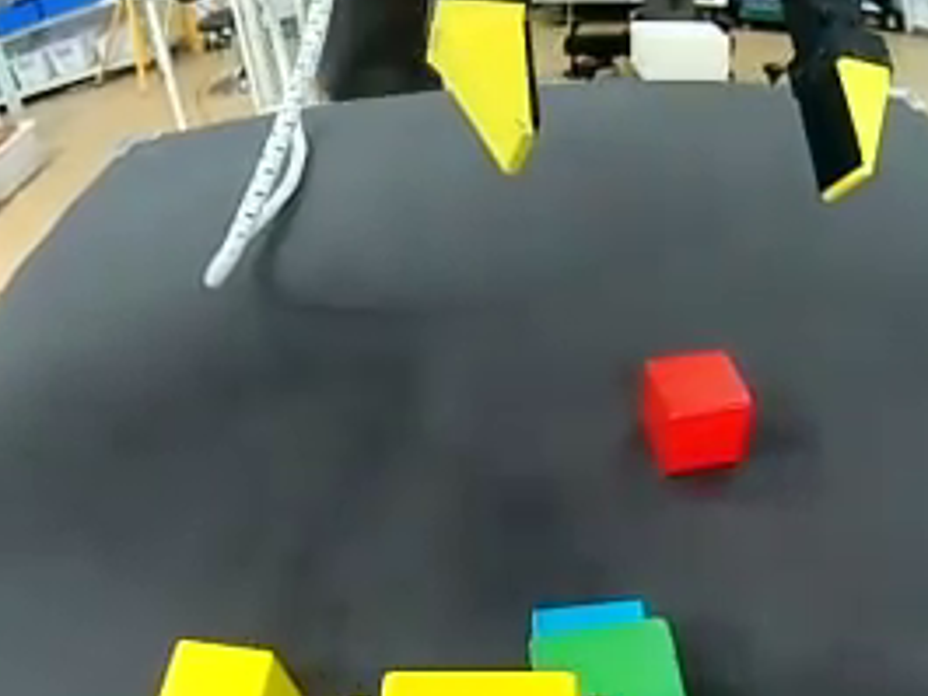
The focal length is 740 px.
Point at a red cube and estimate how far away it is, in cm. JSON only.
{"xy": [698, 396], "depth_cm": 24.3}
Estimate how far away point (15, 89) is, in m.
3.498
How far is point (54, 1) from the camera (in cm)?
315.5
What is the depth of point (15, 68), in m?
3.429
